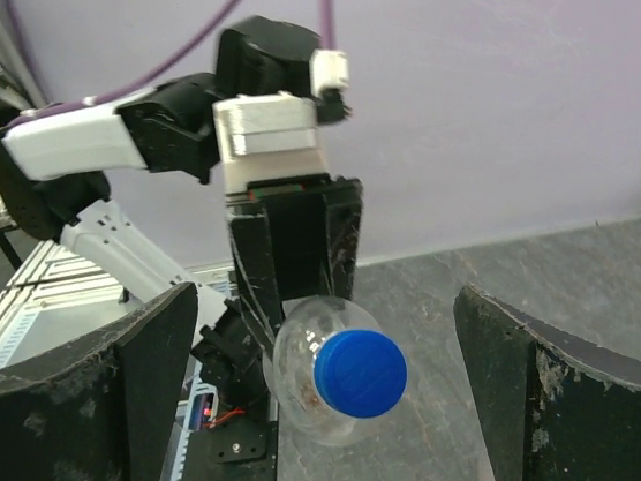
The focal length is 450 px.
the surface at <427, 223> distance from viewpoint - 85.2 cm
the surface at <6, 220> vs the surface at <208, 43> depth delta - 58.8 cm
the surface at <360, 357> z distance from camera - 15.5 cm
